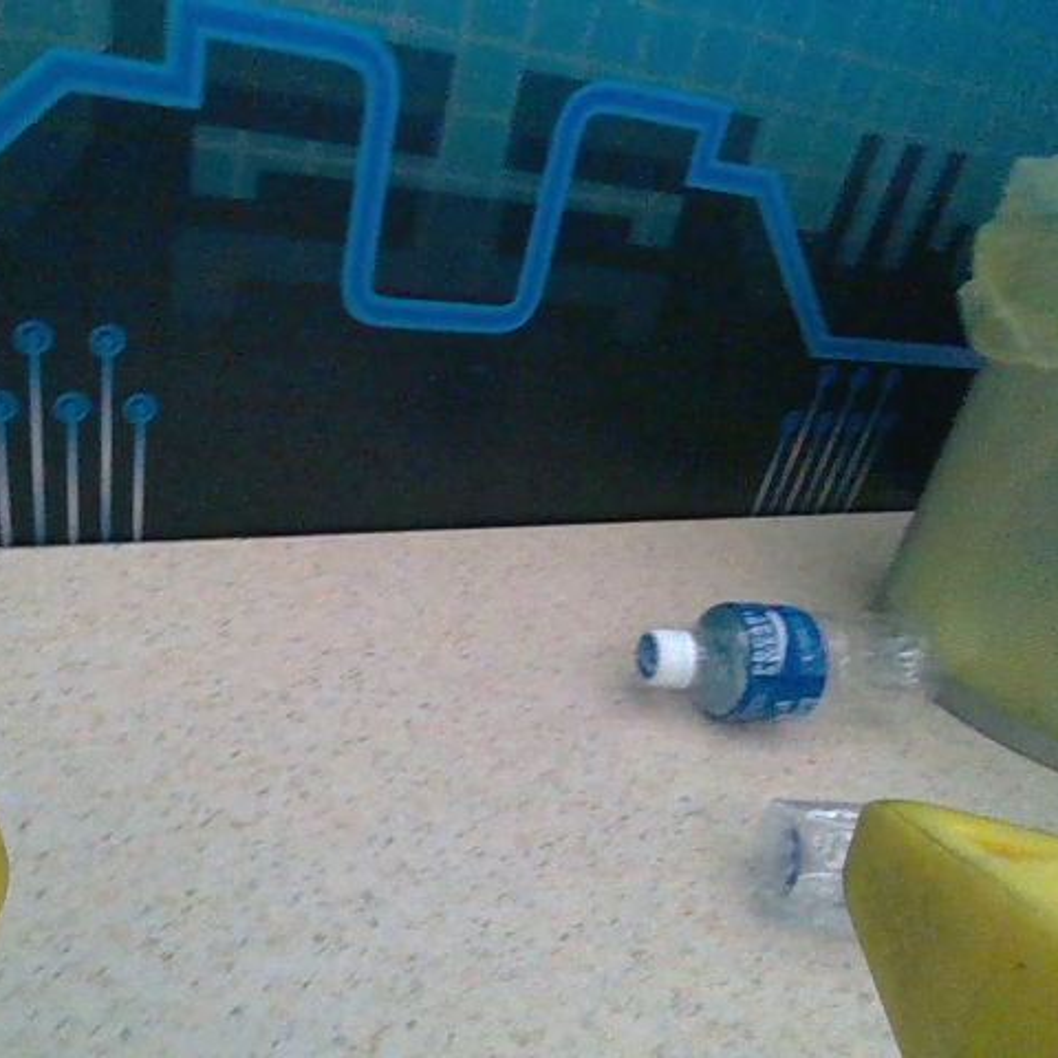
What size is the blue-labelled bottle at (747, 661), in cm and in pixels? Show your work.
Real size ≈ 15.4 cm
Endpoints: (638, 661), (926, 661)
Size in the image = 926 − 638 = 288 px
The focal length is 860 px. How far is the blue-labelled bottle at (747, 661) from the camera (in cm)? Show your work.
Depth = focal length × real size ÷ size in the image = 860 × 15.4 ÷ 288 = 46.0 cm
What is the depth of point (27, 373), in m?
0.455
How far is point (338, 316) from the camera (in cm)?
50.2
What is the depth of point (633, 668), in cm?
50.2
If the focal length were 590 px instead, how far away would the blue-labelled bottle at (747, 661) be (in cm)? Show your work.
Depth = focal length × real size ÷ size in the image = 590 × 15.4 ÷ 288 = 31.5 cm
